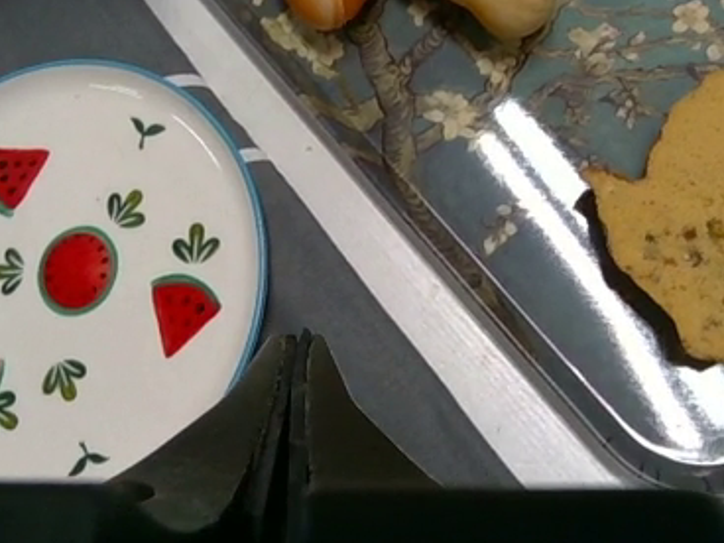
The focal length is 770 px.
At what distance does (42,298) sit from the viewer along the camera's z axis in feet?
1.128

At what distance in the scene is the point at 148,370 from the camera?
32.5 cm

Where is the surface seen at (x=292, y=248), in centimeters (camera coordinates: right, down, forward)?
(-3.0, -1.0, 32.6)

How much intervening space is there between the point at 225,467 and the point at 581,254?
24.7 cm

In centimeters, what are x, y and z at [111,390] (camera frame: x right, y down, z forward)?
(-10.8, 5.1, 32.7)

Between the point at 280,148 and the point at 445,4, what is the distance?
9.6 centimetres

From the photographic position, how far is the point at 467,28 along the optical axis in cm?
33.5

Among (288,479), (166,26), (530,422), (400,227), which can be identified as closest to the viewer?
(288,479)

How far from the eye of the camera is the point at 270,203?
33.3cm

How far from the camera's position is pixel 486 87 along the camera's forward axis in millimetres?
328

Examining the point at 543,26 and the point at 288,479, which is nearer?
the point at 288,479

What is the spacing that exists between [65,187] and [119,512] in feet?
1.133

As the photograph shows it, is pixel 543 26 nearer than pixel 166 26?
Yes

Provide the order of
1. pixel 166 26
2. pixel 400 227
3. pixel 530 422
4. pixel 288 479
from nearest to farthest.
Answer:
pixel 288 479
pixel 530 422
pixel 400 227
pixel 166 26

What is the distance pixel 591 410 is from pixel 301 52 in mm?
199

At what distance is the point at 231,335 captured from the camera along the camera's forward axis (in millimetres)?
319

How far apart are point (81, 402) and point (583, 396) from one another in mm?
208

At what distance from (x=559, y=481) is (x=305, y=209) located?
14.9 centimetres

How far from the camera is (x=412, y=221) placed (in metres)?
0.310

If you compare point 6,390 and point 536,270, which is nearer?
point 536,270

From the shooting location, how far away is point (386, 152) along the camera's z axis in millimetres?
333

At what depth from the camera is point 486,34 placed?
13.08 inches

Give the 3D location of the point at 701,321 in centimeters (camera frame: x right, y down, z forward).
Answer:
(11.7, 1.7, 27.0)
